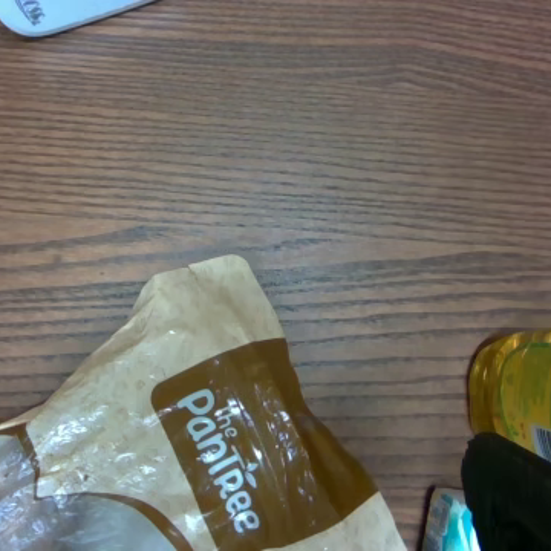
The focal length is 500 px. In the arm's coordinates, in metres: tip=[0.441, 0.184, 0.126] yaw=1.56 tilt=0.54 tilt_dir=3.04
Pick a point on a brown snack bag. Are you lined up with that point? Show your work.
Brown snack bag: at (181, 456)
Going straight down, the gripper lands at: (213, 394)
Gap right in the image ≈ -0.011 m
Gap up in the image ≈ -0.022 m
Image right, in the arm's axes = (cos(yaw), sin(yaw)) = (cos(1.56), sin(1.56)) = (0.011, 1.000)
Image up, in the arm's axes = (-sin(yaw), cos(yaw)) = (-1.000, 0.011)
Move = gap right · image right + gap up · image up = -0.011 · (0.011, 1.000) + (-0.022) · (-1.000, 0.011) = (0.022, -0.011) m
Goal = tip + move = (0.441, 0.184) + (0.022, -0.011) = (0.463, 0.173) m
Length of the move = √(0.022² + (-0.011)²) = 0.025 m
Lined up (within 0.02 m)? 0.025 ≥ 0.02, so no
